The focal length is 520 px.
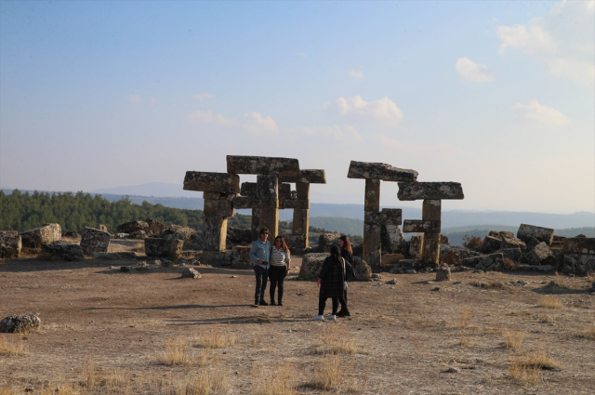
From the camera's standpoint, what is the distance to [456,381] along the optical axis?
6.95 m

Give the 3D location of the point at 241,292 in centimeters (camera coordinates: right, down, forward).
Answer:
(-157, 265, 1465)

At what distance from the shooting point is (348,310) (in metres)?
11.7

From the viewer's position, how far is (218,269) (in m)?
19.0

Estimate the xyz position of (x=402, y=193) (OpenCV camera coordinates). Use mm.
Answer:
(4198, -149, 21062)

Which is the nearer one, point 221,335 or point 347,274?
point 221,335

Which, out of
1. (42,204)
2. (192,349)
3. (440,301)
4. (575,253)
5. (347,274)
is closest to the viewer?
(192,349)

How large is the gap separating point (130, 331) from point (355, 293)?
7036mm

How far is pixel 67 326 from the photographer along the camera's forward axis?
9961mm

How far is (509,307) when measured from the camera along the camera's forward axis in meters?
13.4

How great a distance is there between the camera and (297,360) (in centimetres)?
786

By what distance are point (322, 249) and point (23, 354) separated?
18.4m

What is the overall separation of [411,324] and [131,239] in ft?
63.8

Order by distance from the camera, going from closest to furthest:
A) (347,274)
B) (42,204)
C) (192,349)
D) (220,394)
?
1. (220,394)
2. (192,349)
3. (347,274)
4. (42,204)

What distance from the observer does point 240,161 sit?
1991 cm

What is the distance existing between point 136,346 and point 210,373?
2.21 meters

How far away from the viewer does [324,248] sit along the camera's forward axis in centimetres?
2520

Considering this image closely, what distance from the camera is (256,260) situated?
41.2 feet

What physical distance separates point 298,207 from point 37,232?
12.3 metres

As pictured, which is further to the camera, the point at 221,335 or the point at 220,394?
the point at 221,335

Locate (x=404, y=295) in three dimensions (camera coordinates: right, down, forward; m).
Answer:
(3.06, 2.78, 14.96)

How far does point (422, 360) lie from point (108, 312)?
22.9ft
